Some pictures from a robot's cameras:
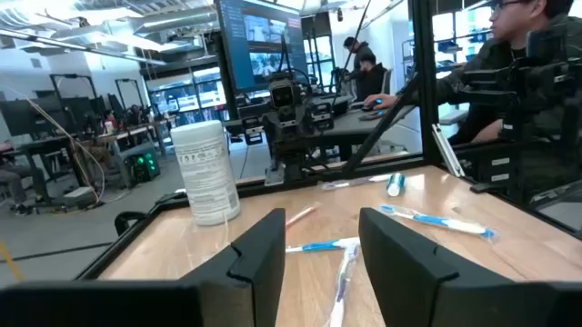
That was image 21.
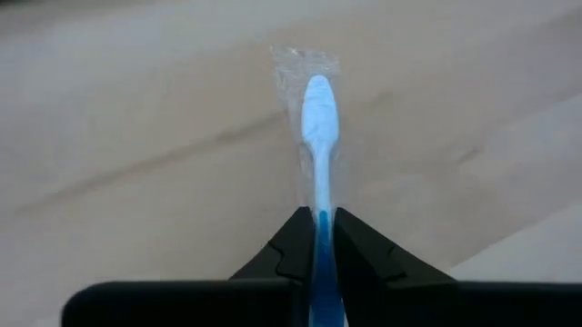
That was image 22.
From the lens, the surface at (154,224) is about 12.0 centimetres away.
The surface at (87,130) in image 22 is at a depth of 13.1 centimetres.
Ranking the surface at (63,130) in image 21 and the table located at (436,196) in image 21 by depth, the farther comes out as the surface at (63,130) in image 21.
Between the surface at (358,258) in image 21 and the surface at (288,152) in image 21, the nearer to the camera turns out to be the surface at (358,258) in image 21.
